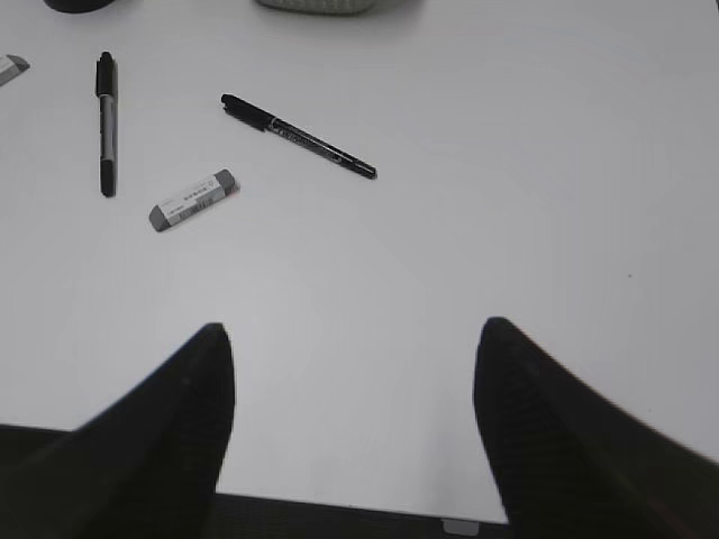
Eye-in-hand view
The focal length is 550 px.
From the spot at pixel (376,373) to the pen near (298,137) it is 7.4in.
Of the spot at pixel (456,511) and the eraser near (193,201), the one farther from the camera is the eraser near (193,201).
The range from the camera to the spot at pixel (311,250) is 14.9in.
The depth at the pen near (298,137) is 16.5in.
Between the spot at pixel (599,210) and the spot at pixel (376,373), the nearer to the camera turns out to be the spot at pixel (376,373).
Seen from the camera, the spot at pixel (407,118) lies at a depth of 17.1in.
Looking through the camera, the spot at pixel (147,147) is about 16.6in away.
In this image, the depth of the spot at pixel (634,328) is roughly 13.9in.
